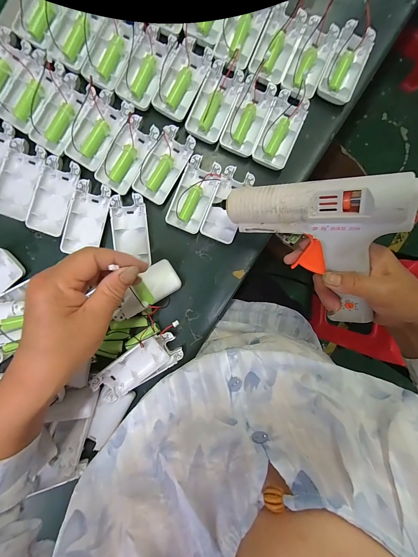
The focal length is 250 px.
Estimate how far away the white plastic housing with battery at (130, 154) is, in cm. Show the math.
Opposite edges: (142, 118), (103, 184)
Physical size ≈ 9.9 cm
Apparent size = √((142 - 103)² + (184 - 118)²) = 77 px
Depth = focal length · physical size / apparent size = 250 · 9.9 / 77 = 32.1 cm
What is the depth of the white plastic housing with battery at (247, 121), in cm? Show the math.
Opposite edges: (269, 83), (237, 155)
Physical size ≈ 10.2 cm
Apparent size = √((269 - 237)² + (155 - 83)²) = 79 px
Depth = focal length · physical size / apparent size = 250 · 10.2 / 79 = 32.3 cm
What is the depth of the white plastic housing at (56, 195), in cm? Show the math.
Opposite edges: (71, 161), (47, 235)
Physical size ≈ 10.1 cm
Apparent size = √((71 - 47)² + (235 - 161)²) = 78 px
Depth = focal length · physical size / apparent size = 250 · 10.1 / 78 = 32.4 cm
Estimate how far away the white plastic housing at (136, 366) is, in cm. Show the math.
Opposite edges: (90, 388), (174, 337)
Physical size ≈ 12.8 cm
Apparent size = √((174 - 90)² + (388 - 337)²) = 98 px
Depth = focal length · physical size / apparent size = 250 · 12.8 / 98 = 32.7 cm
